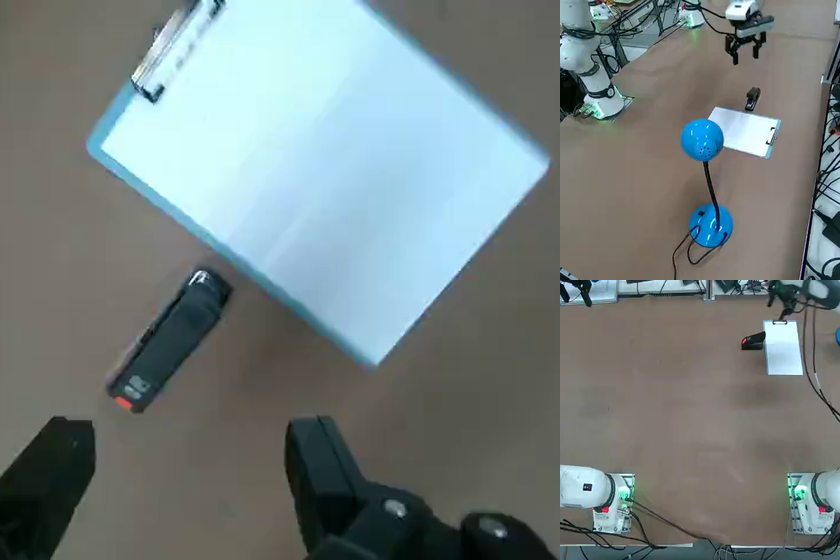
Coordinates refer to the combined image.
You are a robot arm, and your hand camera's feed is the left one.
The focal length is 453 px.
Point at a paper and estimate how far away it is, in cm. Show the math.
Pixel: (322, 163)
Edges: (163, 30), (467, 261)
Size in the image = √((467 - 163)² + (261 - 30)²) = 382 px
Physical size ≈ 30.7 cm
Depth = focal length × physical size / size in the image = 453 × 30.7 / 382 = 36.4 cm
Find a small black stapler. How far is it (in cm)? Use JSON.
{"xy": [172, 342], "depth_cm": 32.2}
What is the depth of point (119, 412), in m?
0.405
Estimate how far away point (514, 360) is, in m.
0.386
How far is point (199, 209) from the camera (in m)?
0.372
